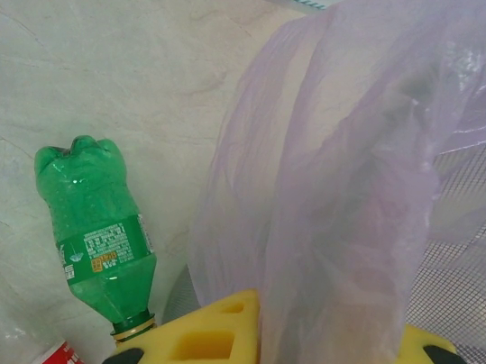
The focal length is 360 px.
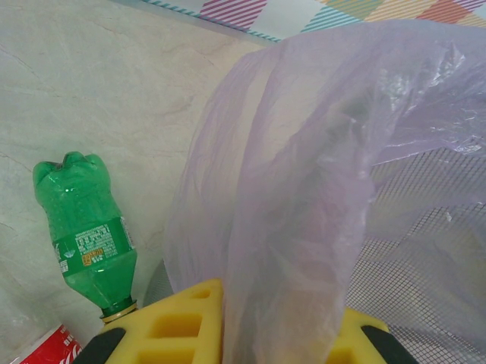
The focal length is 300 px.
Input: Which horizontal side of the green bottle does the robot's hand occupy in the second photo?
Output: right
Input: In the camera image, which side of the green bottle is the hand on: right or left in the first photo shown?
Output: right
